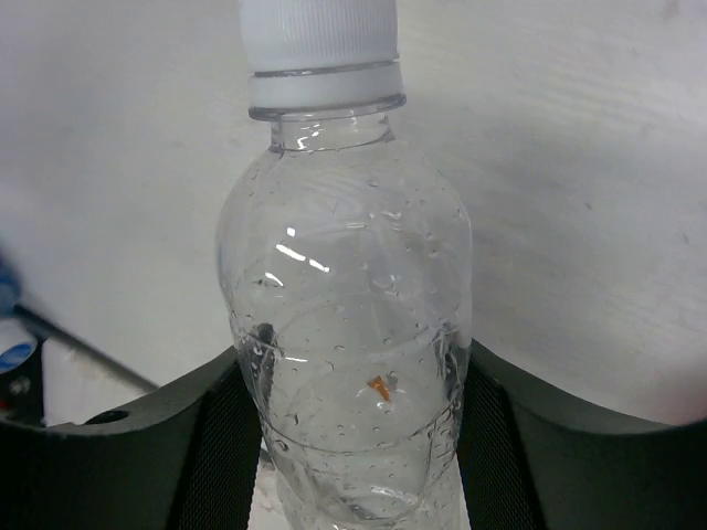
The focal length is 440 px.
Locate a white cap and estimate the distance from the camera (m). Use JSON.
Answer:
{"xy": [318, 33], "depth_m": 0.080}

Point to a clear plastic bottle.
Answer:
(344,320)

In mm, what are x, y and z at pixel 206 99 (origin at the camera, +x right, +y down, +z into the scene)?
(-79, -87, 218)

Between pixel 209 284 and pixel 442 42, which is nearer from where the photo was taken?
pixel 442 42

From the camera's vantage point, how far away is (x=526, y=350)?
0.618 feet

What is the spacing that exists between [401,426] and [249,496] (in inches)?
1.71

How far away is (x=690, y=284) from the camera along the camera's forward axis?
0.518 feet

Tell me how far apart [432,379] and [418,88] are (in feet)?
0.405

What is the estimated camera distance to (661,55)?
0.144 m

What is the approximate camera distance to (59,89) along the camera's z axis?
25.5 centimetres

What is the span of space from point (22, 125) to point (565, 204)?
0.323m

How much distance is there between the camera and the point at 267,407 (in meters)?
0.106

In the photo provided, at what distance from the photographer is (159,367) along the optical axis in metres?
0.285

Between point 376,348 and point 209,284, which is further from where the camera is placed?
point 209,284

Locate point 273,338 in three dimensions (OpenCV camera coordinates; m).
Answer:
(-0.021, 0.015, 0.101)

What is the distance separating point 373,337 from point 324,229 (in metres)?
0.027

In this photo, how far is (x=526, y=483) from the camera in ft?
0.233

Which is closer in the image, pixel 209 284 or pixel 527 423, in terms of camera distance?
pixel 527 423

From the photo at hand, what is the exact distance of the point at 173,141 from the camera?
23.2 centimetres
